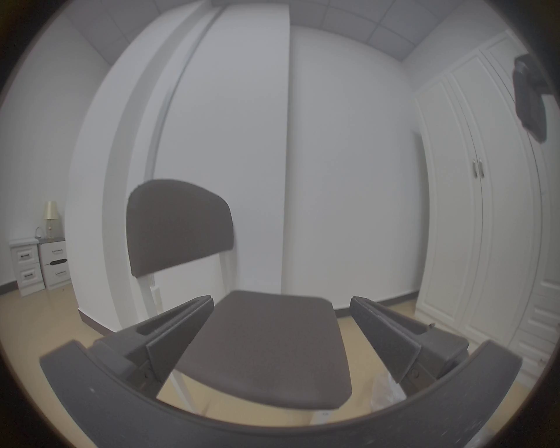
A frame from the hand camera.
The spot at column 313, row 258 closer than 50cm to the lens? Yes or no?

no

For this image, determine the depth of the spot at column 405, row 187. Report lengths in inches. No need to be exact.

38

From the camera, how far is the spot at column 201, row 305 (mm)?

80

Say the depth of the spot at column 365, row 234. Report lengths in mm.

943

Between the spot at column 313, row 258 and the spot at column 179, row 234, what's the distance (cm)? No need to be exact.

78

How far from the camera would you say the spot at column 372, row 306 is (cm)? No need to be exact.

7

